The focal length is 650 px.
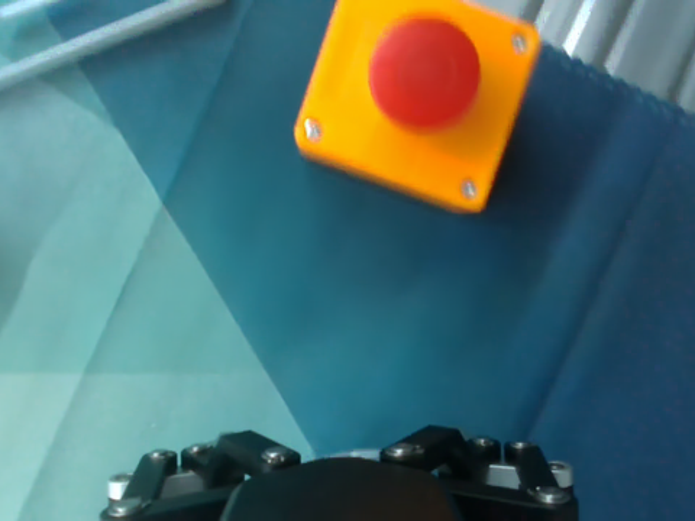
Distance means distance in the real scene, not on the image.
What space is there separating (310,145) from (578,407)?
185 mm

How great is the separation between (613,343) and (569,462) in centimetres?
6.2

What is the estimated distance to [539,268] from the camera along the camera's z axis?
0.32 meters

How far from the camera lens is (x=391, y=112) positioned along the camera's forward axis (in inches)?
8.99

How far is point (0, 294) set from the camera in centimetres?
31.2

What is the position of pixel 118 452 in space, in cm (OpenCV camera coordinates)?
(-11.0, 9.2, 31.7)

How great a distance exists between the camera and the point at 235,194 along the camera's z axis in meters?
0.31

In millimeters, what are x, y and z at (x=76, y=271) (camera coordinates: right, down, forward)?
(-129, 5, 312)

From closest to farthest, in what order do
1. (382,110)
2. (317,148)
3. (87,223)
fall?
1. (382,110)
2. (317,148)
3. (87,223)

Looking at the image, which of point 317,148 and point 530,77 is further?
point 530,77

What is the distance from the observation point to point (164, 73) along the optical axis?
1.014 feet

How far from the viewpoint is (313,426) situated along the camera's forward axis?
1.043ft

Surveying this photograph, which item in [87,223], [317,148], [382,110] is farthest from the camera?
[87,223]

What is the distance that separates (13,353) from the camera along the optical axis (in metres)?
0.31

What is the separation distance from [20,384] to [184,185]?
12.2 cm

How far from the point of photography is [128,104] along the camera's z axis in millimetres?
309

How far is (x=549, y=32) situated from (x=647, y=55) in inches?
1.94

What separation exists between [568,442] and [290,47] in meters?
0.23

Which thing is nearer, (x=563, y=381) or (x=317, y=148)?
(x=317, y=148)

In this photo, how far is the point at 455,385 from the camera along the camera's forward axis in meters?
0.32

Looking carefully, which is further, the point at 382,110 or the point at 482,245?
the point at 482,245

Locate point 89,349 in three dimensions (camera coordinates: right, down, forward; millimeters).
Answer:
(-123, 42, 314)

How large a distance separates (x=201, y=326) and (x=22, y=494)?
11.7 cm
